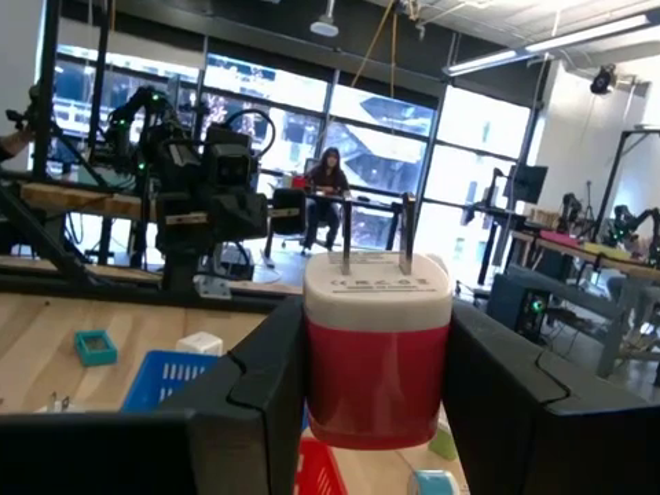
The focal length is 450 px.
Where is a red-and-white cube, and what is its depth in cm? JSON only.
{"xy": [378, 360], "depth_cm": 8.9}
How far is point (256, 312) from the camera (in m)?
0.762
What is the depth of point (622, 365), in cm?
322.8
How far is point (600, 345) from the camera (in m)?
3.282
